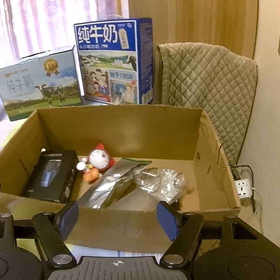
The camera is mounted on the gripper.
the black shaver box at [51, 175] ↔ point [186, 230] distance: 299 mm
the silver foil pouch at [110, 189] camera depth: 277 mm
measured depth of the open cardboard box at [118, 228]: 195 mm
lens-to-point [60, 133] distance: 381 mm
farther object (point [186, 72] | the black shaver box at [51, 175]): point [186, 72]
